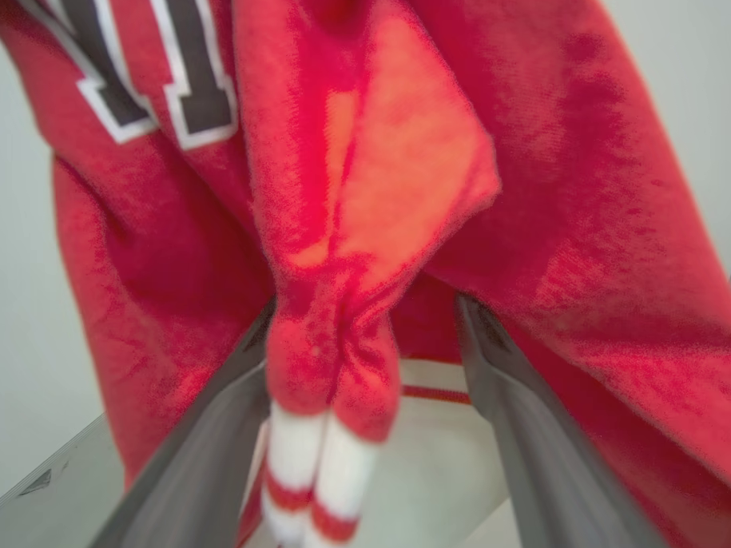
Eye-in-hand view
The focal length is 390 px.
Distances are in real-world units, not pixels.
distance the spot at pixel [1, 422] to the spot at pixel [54, 403] - 7 cm
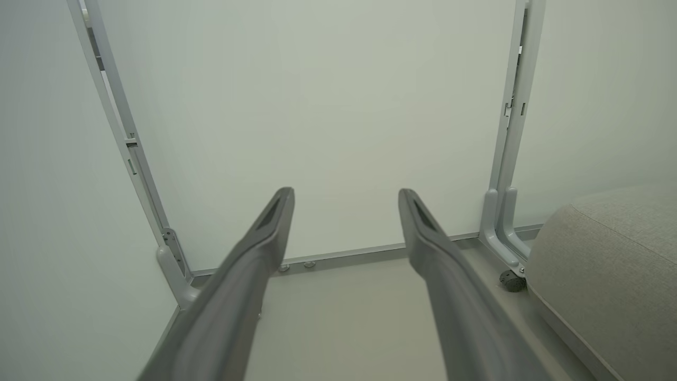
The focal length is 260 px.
distance the spot at pixel [255, 54] to the spot at pixel [88, 304] - 54 cm
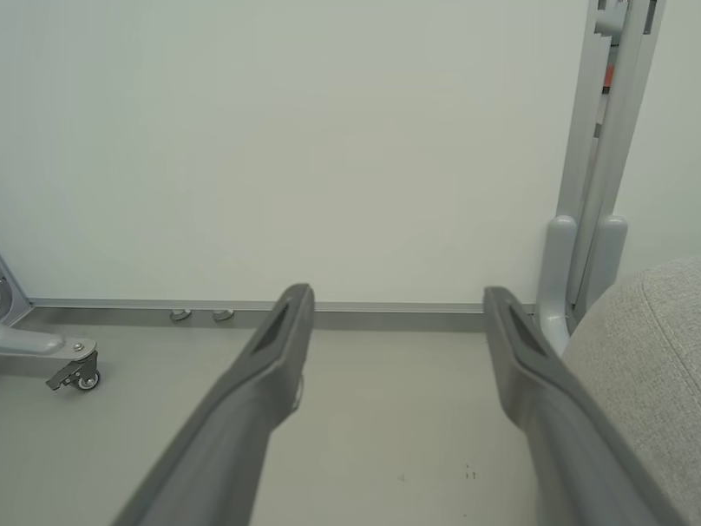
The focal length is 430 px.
distance the spot at pixel [469, 520] to the spot at pixel [644, 392] - 31 cm
